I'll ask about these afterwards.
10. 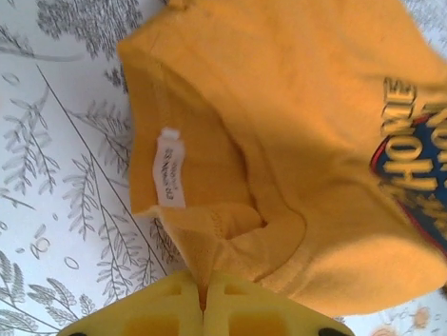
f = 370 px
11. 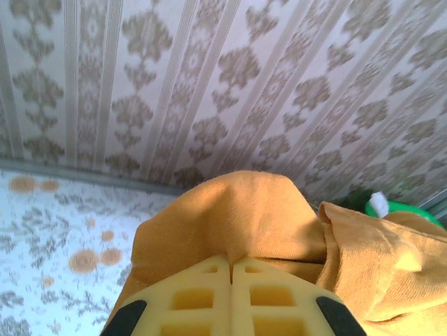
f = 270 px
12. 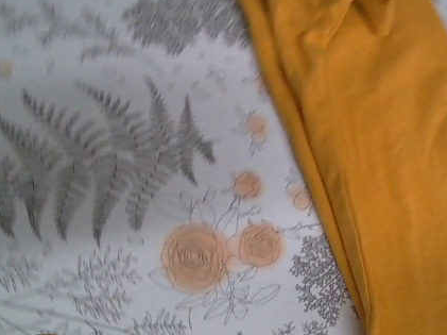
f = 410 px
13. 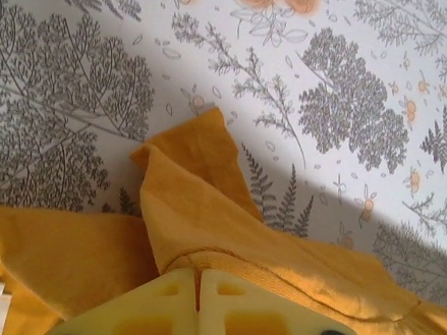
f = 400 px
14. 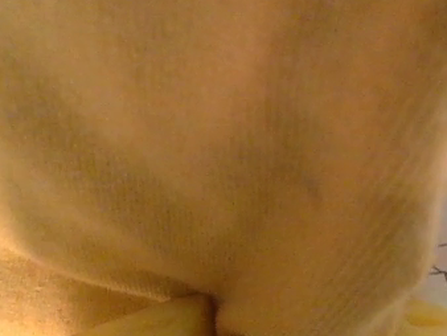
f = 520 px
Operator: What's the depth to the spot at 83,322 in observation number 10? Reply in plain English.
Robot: Looking through the camera, the spot at 83,322 in observation number 10 is about 6.8 centimeters away.
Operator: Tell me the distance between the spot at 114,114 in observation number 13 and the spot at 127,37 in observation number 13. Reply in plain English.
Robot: Straight-line distance, the spot at 114,114 in observation number 13 to the spot at 127,37 in observation number 13: 4.3 centimeters.
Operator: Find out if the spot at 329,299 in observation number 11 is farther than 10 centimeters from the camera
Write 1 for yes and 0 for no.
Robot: 0
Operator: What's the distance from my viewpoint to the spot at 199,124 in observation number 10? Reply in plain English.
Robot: The depth at the spot at 199,124 in observation number 10 is 20.9 centimeters.
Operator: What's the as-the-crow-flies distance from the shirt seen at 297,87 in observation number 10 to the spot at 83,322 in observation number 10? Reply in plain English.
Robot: The Euclidean distance from the shirt seen at 297,87 in observation number 10 to the spot at 83,322 in observation number 10 measures 20.4 centimeters.
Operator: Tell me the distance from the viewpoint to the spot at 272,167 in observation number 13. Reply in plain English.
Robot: The spot at 272,167 in observation number 13 sits 26.3 centimeters from the camera.
